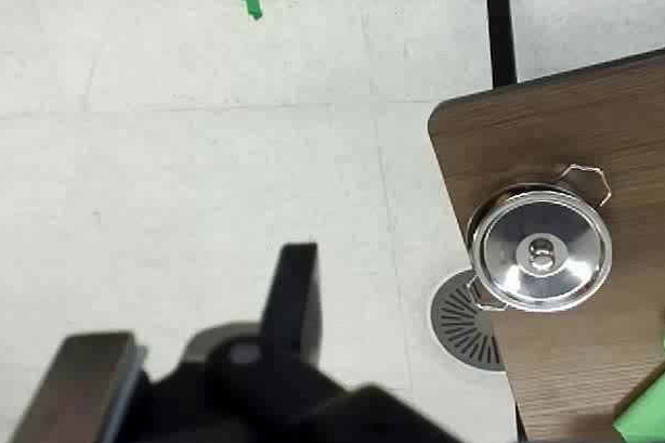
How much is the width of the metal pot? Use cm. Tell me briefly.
Somewhere near 10.3 centimetres.

